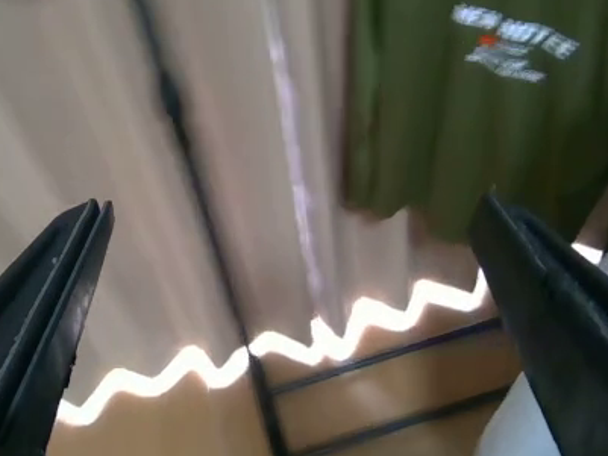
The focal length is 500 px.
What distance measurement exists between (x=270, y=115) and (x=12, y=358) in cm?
71.6

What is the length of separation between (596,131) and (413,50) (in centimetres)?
24.4

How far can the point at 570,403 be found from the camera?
0.119 m

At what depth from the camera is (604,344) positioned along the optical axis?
11.1cm

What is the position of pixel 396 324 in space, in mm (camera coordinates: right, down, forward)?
(222, 239, 1259)

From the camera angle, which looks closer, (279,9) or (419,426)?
(279,9)

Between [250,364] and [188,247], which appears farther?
[250,364]

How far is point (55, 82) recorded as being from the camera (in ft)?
2.204

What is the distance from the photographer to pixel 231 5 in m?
0.664

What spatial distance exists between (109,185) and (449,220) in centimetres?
57.0

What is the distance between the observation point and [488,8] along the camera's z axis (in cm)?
60.8

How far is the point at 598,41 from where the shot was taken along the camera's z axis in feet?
1.830

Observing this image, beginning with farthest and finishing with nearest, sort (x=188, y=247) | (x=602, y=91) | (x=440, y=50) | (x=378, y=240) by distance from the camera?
(x=378, y=240) > (x=188, y=247) > (x=440, y=50) > (x=602, y=91)

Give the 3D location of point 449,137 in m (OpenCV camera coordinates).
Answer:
(0.207, -0.133, 0.750)

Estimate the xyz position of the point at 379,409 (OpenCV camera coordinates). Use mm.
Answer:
(161, 397, 1105)

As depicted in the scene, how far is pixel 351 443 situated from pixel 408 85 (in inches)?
28.97

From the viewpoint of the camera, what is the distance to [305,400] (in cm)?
113.8

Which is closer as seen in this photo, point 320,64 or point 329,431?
point 320,64

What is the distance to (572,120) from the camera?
61.8 centimetres

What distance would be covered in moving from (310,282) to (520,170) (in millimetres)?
503

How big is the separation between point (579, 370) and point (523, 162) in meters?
0.630

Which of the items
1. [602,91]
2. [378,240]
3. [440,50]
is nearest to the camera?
[602,91]

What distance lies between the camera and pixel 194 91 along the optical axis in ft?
2.524
